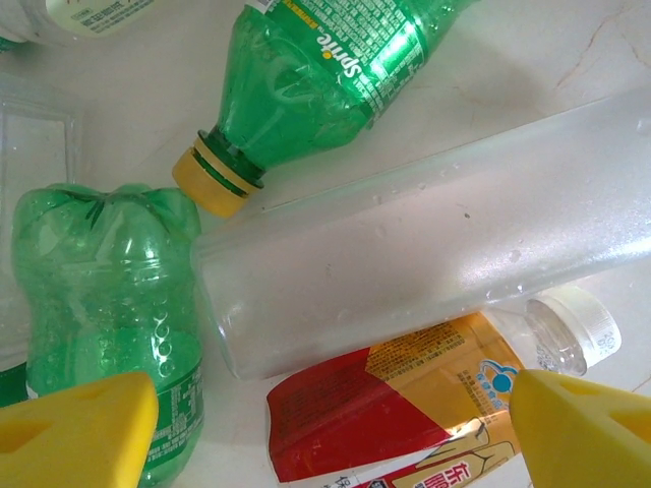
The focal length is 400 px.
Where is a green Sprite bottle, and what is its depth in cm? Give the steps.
Position in the image: (317, 68)
Opposite edges: (237, 19), (364, 126)
Size in the image = sqrt((364 - 237)^2 + (126 - 19)^2) = 166 px
Physical size ≈ 5.4 cm
Distance from the camera = focal length * physical size / size in the image = 400 * 5.4 / 166 = 13.0 cm
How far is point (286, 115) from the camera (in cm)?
13.5
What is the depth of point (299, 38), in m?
0.123
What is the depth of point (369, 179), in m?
0.180
